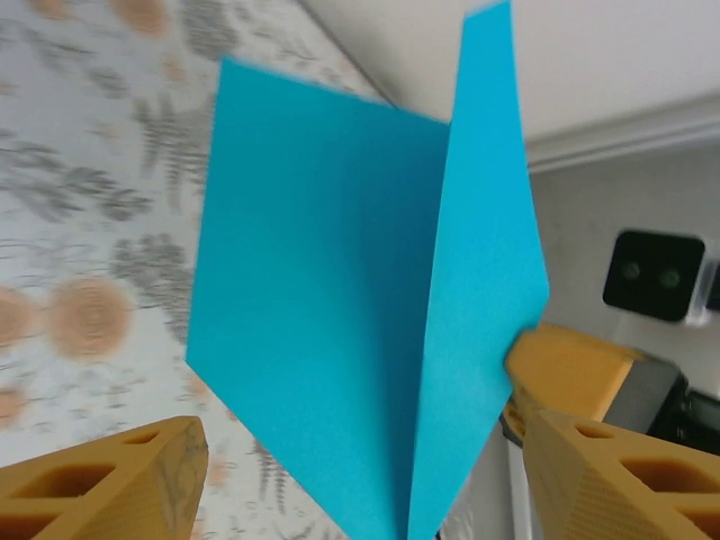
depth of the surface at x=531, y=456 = 9.1 centimetres
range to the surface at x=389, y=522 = 16.9 centimetres
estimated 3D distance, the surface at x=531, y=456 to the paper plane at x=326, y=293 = 8.4 centimetres
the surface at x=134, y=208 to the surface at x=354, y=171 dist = 16.1 centimetres
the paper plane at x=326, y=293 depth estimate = 15.4 centimetres
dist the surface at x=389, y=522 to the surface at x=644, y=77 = 70.6 centimetres
